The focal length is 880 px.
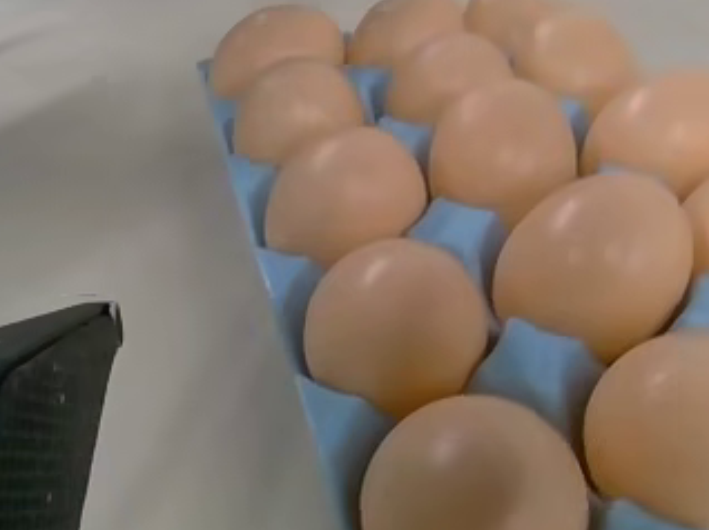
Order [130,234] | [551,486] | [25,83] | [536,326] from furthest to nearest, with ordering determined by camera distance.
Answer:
[25,83], [130,234], [536,326], [551,486]

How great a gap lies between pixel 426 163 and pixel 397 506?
0.386 feet

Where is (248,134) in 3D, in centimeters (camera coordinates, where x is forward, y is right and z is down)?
(25.7, -3.1, -3.8)

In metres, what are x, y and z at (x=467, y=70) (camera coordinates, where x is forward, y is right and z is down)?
(0.260, 0.033, -0.058)

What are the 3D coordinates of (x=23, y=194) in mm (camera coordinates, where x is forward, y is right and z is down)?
(310, -116, -25)

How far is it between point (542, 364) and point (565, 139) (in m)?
0.08

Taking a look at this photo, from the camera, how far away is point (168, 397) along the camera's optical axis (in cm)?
22.5

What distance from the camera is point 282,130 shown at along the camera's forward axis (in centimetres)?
25.1

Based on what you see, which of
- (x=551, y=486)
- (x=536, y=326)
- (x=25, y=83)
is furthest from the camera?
(x=25, y=83)

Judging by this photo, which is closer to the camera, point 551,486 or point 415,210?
point 551,486

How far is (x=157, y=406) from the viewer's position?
222 mm

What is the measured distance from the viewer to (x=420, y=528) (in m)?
0.15

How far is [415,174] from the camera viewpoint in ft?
0.74

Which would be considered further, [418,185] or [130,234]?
[130,234]

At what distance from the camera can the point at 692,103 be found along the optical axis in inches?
9.25

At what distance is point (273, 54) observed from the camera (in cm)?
29.4

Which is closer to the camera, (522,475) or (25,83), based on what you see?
(522,475)

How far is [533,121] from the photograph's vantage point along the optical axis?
232mm

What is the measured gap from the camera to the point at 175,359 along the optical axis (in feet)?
0.77

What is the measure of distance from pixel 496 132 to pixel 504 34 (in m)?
0.09

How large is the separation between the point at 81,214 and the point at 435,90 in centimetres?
12.6

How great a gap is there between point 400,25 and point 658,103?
0.325 ft

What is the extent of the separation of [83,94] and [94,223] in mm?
103
